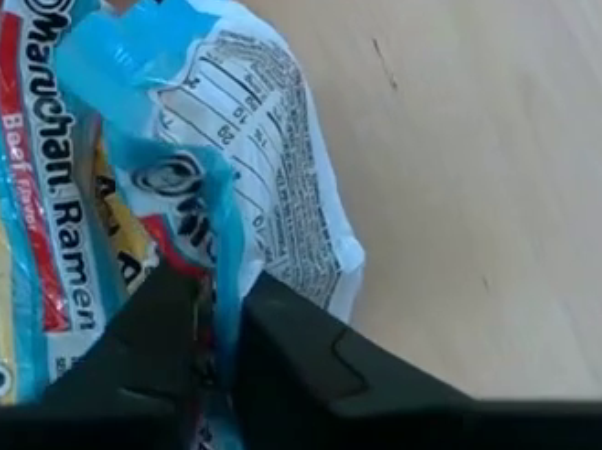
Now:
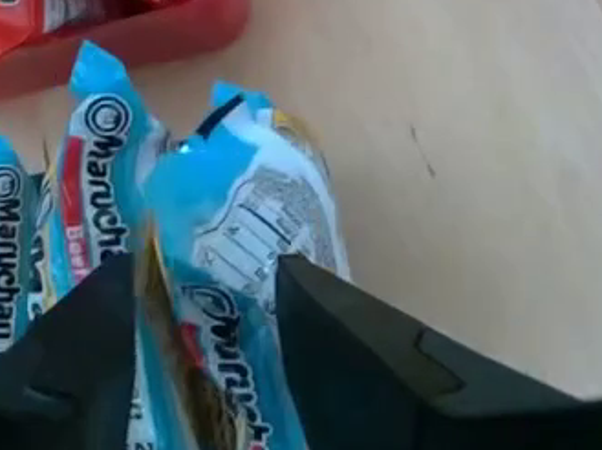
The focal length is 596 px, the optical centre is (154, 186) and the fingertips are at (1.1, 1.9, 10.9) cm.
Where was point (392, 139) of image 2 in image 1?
[355, 55]
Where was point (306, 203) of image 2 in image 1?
[279, 67]
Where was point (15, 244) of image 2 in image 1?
out of view
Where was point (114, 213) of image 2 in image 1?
[58, 101]
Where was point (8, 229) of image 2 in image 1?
out of view
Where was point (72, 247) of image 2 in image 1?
[10, 138]
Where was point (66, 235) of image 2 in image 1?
[3, 124]
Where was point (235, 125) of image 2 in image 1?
out of view
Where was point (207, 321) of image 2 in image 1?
[170, 203]
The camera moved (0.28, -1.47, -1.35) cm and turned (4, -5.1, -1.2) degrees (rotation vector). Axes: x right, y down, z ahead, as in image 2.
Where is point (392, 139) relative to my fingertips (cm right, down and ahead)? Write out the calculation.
Same point in image 1: (355, 55)
Lens distortion: small
Without the rotation = (355, 55) rotated by (-4, 5.1, 1.2) degrees = (415, 99)
Disparity in y = 99 - 139 = -40 px
Pixels from centre = 99 - 186 = -87 px
Depth = (focal length * move down - pixels from centre * move ahead) / disparity = (596 * (-1.47) - (-87) * (-1.35)) / (-40) = (-876.12 - 117.45) / (-40) = -993.57 / (-40) = 24.8 cm
Right of the camera = (x - centre x) * depth / focal length = (392 - 154) * 24.8 / 596 = 9.9 cm
Down from the camera = (y - centre y) * depth / focal length = (139 - 186) * 24.8 / 596 = -2.0 cm
From the fingertips = (right, down, depth) - fingertips = (9.9, -2.0, 24.8) - (1.1, 1.9, 10.9) = (8.8, -3.9, 13.9) cm
Would the fingertips close on that exact spot? no
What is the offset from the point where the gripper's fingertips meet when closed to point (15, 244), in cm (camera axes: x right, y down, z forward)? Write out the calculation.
Same point in image 1: out of view, so can't triangulate
Depth by eye ~ 16.3 cm
Right of the camera = (x - centre x) * depth / focal length = (15 - 154) * 16.3 / 596 = -3.8 cm
Down from the camera = (y - centre y) * depth / focal length = (244 - 186) * 16.3 / 596 = 1.6 cm
From the fingertips = (right, down, depth) - fingertips = (-3.8, 1.6, 16.3) - (1.1, 1.9, 10.9) = (-4.9, -0.3, 5.4) cm
Would the fingertips close on that exact spot? no
